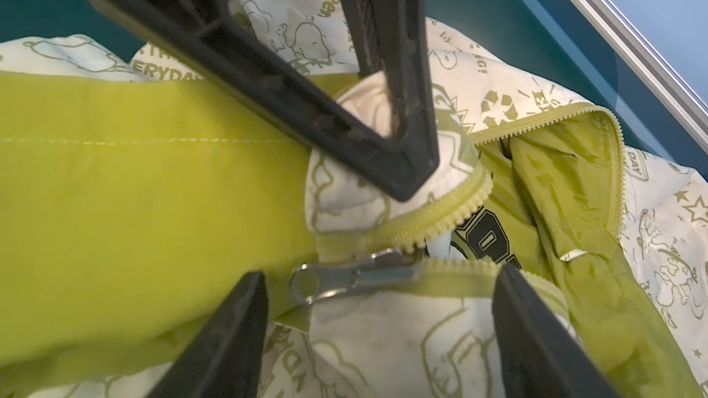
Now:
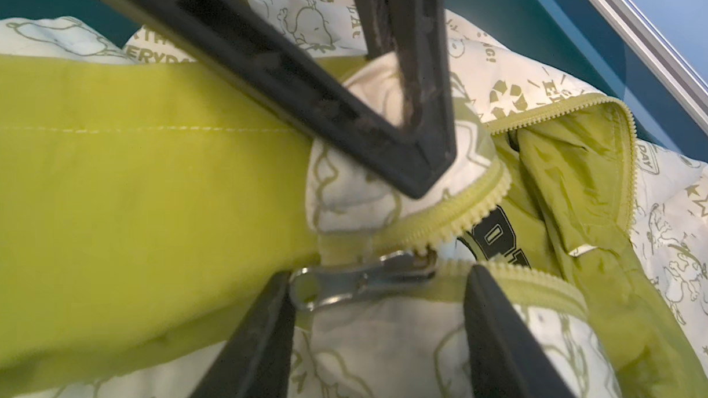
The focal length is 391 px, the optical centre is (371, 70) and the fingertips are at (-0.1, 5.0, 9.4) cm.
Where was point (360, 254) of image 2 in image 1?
[354, 252]
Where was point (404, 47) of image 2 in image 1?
[391, 67]
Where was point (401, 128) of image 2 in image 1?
[389, 138]
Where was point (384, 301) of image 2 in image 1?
[376, 295]
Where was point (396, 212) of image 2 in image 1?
[385, 214]
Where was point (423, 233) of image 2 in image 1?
[411, 232]
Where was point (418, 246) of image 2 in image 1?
[406, 245]
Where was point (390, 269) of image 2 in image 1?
[380, 266]
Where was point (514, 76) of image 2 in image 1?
[505, 86]
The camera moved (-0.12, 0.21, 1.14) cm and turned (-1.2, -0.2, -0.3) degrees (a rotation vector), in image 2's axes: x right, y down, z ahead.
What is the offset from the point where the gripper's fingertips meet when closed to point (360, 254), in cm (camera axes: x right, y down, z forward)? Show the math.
Same point in image 1: (354, 252)
Lens distortion: small
Corrected for the turn = (354, 252) rotated by (1.2, 0.2, 0.3) degrees = (355, 242)
Shift in y = 242 - 254 = -12 px
Pixels from centre = 242 - 70 = 172 px
Depth = (focal length · move down - pixels from centre · move ahead) / shift = (391 · 0.21 - 172 · 1.14) / (-12) = (82.11 - 196.08) / (-12) = -113.97 / (-12) = 9.5 cm
Right of the camera ≈ -0.3 cm
Down from the camera ≈ 4.2 cm
Offset = (right, down, depth) - fingertips = (-0.3, 4.2, 9.5) - (-0.1, 5.0, 9.4) = (-0.2, -0.8, 0.1) cm
Between the fingers? yes
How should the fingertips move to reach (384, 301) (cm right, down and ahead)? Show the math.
Same point in image 1: (376, 295)
Lens distortion: small
Corrected for the turn = (376, 295) rotated by (1.2, 0.2, 0.3) degrees = (376, 284)
Shift in y = 284 - 301 = -17 px
Pixels from centre = 284 - 70 = 214 px
Depth = (focal length · move down - pixels from centre · move ahead) / shift = (391 · 0.21 - 214 · 1.14) / (-17) = (82.11 - 243.96) / (-17) = -161.85 / (-17) = 9.5 cm
Right of the camera ≈ 0.3 cm
Down from the camera ≈ 5.3 cm
Offset = (right, down, depth) - fingertips = (0.3, 5.3, 9.5) - (-0.1, 5.0, 9.4) = (0.4, 0.3, 0.1) cm
Between the fingers? yes
